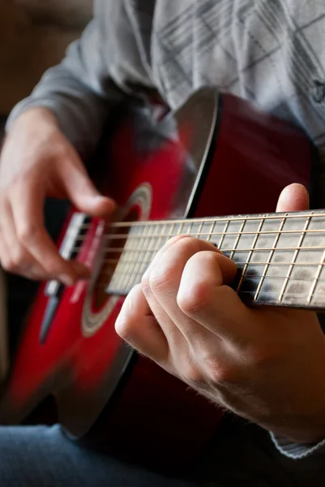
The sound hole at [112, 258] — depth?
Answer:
Around 746 mm
